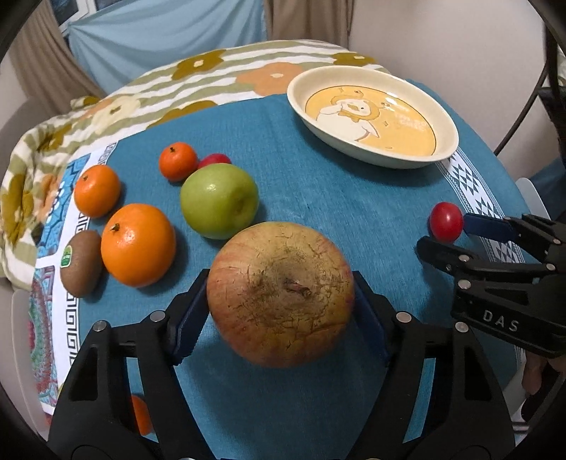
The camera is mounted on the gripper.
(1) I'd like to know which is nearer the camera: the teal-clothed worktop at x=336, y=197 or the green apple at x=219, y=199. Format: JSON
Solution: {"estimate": "green apple"}
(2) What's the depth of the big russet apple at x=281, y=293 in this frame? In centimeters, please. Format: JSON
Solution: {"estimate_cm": 7.5}
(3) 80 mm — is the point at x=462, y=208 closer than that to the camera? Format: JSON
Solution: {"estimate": false}
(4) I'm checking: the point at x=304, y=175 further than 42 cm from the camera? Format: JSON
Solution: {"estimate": false}
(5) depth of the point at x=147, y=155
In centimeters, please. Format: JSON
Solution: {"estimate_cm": 21.9}
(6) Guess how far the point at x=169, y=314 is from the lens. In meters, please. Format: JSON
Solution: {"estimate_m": 0.070}
